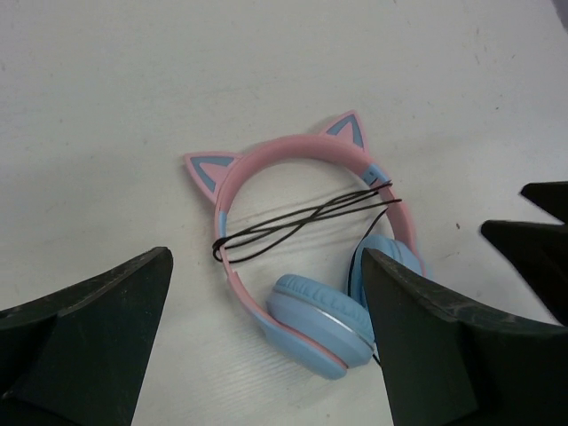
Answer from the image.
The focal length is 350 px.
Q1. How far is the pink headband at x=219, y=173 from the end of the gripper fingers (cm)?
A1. 15.9

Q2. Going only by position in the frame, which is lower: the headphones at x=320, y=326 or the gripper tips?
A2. the headphones at x=320, y=326

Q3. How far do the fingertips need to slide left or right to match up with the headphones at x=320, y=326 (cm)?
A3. 3.5 right

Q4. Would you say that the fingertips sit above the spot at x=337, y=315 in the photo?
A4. yes

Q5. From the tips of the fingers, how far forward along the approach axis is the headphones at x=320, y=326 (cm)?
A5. 1.2

